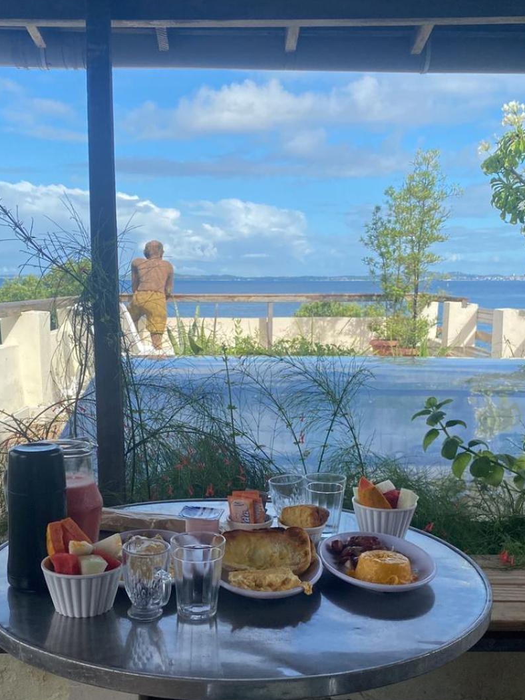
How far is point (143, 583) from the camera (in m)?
1.08
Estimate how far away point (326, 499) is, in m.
1.50
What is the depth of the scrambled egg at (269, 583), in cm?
114.8
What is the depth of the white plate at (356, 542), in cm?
127.6
